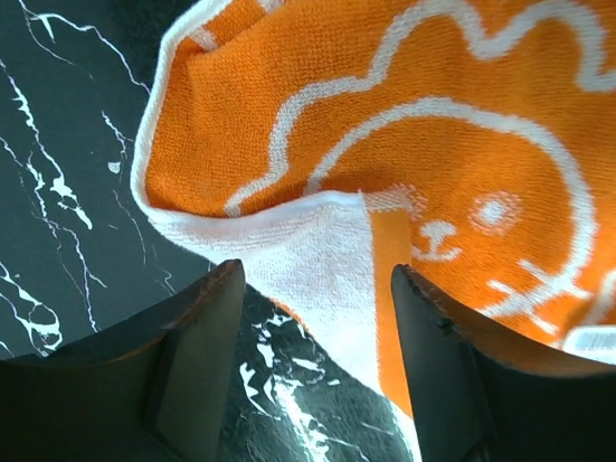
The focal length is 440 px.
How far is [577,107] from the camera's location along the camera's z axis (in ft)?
0.432

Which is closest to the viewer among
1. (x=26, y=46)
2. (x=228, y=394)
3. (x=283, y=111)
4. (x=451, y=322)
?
(x=451, y=322)

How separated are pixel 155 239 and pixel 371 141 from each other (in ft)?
0.358

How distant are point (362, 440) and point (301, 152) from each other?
0.158 metres

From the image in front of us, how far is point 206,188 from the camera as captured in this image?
169 millimetres

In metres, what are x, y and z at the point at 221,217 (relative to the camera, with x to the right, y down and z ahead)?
(-0.034, -0.005, 0.176)

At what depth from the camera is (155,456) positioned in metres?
0.077

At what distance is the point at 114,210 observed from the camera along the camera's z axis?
0.198 meters

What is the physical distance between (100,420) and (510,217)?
14.3 cm

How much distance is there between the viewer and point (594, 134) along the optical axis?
13.5 centimetres

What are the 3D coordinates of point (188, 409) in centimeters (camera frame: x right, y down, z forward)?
(-2.5, 3.8, 9.3)

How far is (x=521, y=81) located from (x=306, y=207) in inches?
3.31

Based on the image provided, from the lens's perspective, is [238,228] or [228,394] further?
[228,394]

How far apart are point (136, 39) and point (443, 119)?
116 millimetres

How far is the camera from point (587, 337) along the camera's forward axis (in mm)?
166

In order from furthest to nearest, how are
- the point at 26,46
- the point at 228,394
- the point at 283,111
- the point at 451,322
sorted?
the point at 228,394 > the point at 26,46 > the point at 283,111 > the point at 451,322

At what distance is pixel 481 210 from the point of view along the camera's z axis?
15.7cm

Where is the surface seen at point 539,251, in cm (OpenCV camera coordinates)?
(8.6, 0.7, 15.8)

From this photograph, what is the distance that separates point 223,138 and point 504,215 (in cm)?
10.6

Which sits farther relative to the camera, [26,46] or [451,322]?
[26,46]

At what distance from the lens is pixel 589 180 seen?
142mm

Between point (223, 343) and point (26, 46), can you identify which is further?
point (26, 46)

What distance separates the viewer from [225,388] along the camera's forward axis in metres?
0.127
